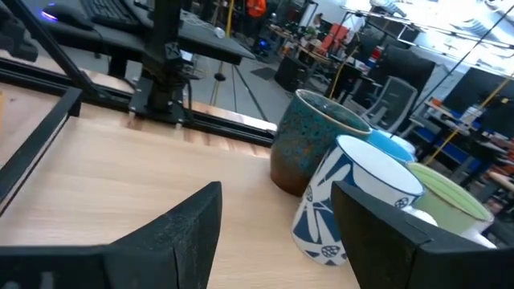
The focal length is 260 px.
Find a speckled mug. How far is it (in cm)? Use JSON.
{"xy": [318, 120], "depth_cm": 27.0}
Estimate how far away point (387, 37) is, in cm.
404.0
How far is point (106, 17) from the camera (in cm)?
86.7
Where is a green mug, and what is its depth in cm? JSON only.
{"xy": [463, 217], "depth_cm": 22.4}
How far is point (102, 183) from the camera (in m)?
0.226
